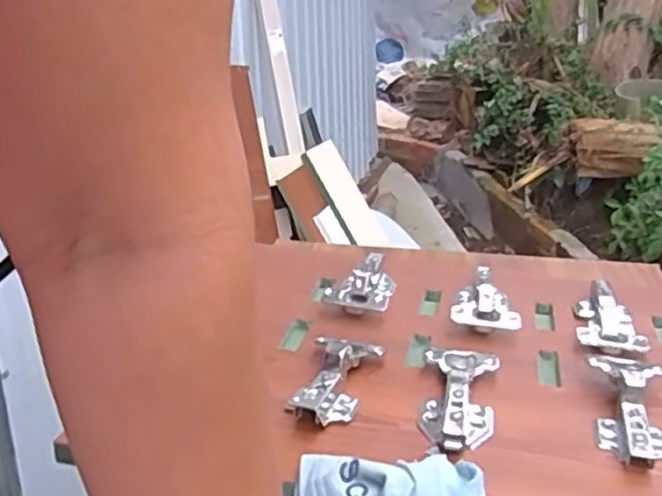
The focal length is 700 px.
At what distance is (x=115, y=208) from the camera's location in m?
0.18

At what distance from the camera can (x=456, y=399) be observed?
51.2 cm

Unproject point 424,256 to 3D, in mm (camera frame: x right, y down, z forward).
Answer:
(113, 7, 820)

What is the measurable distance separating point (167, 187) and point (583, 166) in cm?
250.7

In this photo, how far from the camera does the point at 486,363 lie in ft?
1.86

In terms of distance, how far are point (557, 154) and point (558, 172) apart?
0.10 meters

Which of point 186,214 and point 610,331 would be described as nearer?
point 186,214

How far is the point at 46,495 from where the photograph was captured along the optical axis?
103.5cm

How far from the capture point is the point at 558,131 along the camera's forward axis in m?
2.72

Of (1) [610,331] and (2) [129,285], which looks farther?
(1) [610,331]

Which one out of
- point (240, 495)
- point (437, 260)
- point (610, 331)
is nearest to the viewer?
point (240, 495)

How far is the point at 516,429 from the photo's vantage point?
1.751 feet

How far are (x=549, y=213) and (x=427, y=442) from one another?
2336 millimetres

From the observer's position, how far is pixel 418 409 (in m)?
0.54

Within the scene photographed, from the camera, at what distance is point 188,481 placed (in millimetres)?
210

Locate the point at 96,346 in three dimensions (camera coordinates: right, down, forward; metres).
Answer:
(-0.063, 0.025, 0.199)

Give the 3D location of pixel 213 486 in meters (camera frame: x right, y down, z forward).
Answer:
(-0.033, 0.067, 0.214)

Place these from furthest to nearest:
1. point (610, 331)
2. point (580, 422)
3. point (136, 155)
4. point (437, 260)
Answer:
point (437, 260)
point (610, 331)
point (580, 422)
point (136, 155)

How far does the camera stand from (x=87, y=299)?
19.5 cm

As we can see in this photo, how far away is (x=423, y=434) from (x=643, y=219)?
177.4 cm

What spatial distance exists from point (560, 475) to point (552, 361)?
0.434 ft

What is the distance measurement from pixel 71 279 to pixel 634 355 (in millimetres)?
512

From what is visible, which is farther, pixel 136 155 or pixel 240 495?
pixel 240 495
